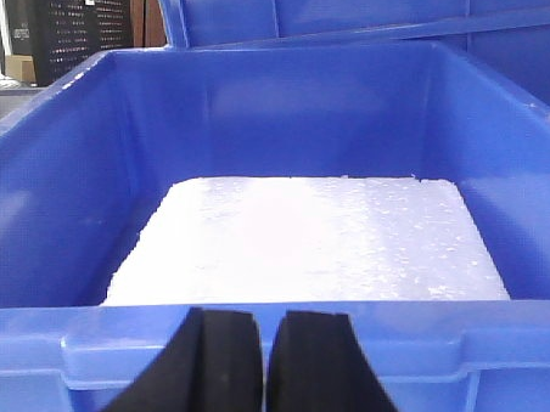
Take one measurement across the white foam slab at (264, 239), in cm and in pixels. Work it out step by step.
Real size ≈ 23.9 cm
Edges: (137, 241), (480, 236)
Size in pixels = sqrt((480 - 137)^2 + (241 - 236)^2) = 343 px
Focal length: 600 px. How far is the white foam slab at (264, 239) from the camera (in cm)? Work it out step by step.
Depth = focal length * real size / size in pixels = 600 * 23.9 / 343 = 41.8 cm
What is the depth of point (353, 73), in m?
0.596
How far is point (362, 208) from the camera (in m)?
0.462
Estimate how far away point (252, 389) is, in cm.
9.3
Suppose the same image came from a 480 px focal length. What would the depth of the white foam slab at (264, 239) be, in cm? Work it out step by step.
Depth = focal length * real size / size in pixels = 480 * 23.9 / 343 = 33.4 cm
